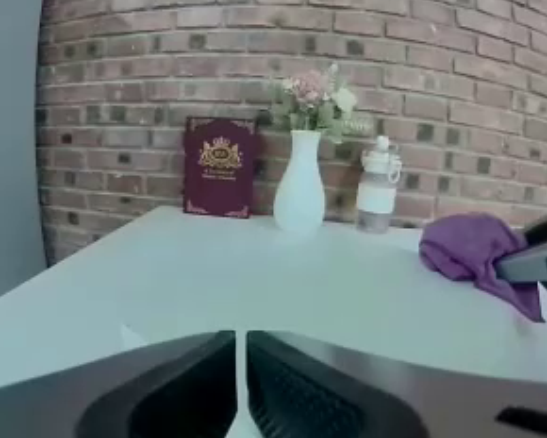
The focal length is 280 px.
Input: Estimate the distance between the camera and the surface at (419, 265).
[A] 483mm
[B] 281mm
[C] 831mm
[D] 1427mm
Output: A
Input: How far apart, point to point, are the surface at (34, 29) and the surface at (381, 306)?
[A] 943mm
[B] 485mm
Output: A
Input: How much distance separates the camera from the surface at (14, 278)?
[A] 550mm
[B] 271mm
[C] 191mm
[D] 386mm
Output: A
Input: Please tell me the depth of the surface at (34, 29) as seen from the camera.
[A] 477mm
[B] 1021mm
Output: A
Input: Work out how far the surface at (42, 257) is from the camera's viewpoint.
[A] 359mm
[B] 655mm
[C] 1195mm
Output: B
Input: When you look at this photo, can you tell me which of the two, the surface at (136, 89) or the surface at (191, 306), is positioned farther away from the camera that took it?
[A] the surface at (136, 89)
[B] the surface at (191, 306)
Output: A
